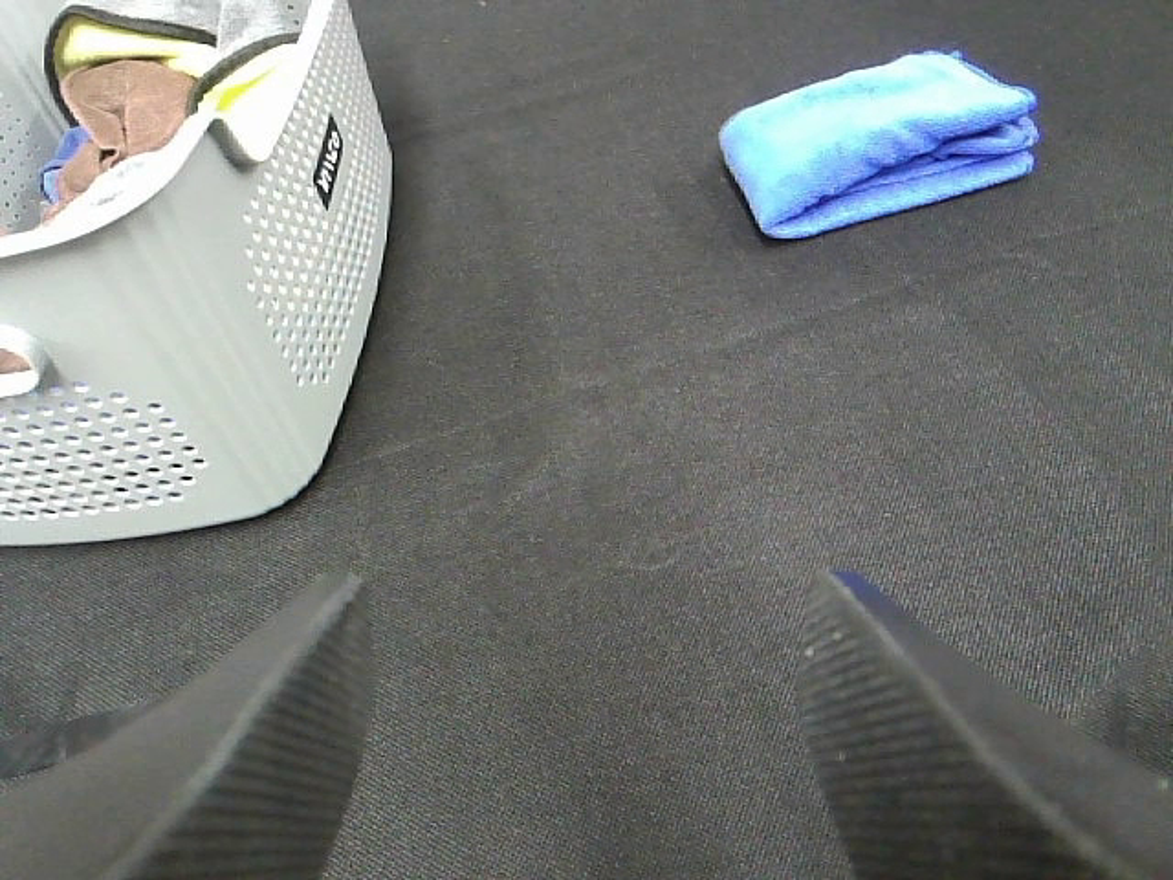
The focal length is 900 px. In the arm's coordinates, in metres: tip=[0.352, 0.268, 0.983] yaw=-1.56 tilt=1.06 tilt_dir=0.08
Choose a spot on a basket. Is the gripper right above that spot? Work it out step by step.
Basket: pixel (237, 349)
Spot straight below the gripper: below the picture
Offset right in the picture ≈ -0.164 m
Offset up in the picture ≈ 0.211 m
Picture right, in the arm's axes = (cos(yaw), sin(yaw)) = (cos(-1.56), sin(-1.56)) = (0.011, -1.000)
Picture up, in the arm's axes = (-sin(yaw), cos(yaw)) = (1.000, 0.011)
Move = offset right × picture right + offset up × picture up = -0.164 × (0.011, -1.000) + 0.211 × (1.000, 0.011) = (0.209, 0.166) m
Target = tip + move = (0.352, 0.268) + (0.209, 0.166) = (0.561, 0.434) m
Distance to move = √(0.209² + 0.166²) = 0.267 m
Lined up (within 0.02 m)? 0.267 ≥ 0.02, so no
